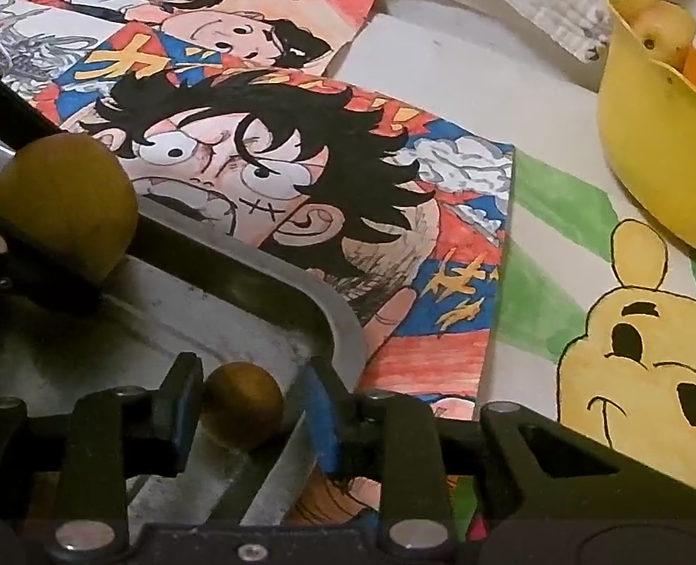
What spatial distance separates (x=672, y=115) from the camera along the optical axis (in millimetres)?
250

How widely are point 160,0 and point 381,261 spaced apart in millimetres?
295

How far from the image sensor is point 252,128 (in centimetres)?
28.7

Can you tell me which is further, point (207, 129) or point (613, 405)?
point (207, 129)

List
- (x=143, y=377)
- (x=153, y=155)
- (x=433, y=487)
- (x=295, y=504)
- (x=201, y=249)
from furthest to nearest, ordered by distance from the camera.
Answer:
(x=153, y=155)
(x=201, y=249)
(x=143, y=377)
(x=295, y=504)
(x=433, y=487)

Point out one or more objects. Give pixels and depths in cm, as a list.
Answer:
- small brownish fruit [243, 403]: 14.5 cm

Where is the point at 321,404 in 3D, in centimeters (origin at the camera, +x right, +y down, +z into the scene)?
(-0.5, 2.5, 11.5)

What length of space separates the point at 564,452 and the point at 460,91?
1.084 ft

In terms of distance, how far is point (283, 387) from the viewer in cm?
19.3

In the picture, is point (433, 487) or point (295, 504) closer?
point (433, 487)

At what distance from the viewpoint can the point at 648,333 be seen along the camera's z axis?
0.835ft

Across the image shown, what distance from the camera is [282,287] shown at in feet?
0.69

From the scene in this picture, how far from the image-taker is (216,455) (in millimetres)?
170

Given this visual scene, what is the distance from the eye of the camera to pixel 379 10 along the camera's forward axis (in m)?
0.43

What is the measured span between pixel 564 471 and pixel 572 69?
41.1 cm

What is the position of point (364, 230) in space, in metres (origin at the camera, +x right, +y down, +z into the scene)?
(0.008, -0.024, 0.259)

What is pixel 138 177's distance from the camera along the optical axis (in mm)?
251

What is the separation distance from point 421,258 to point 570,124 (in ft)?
0.67
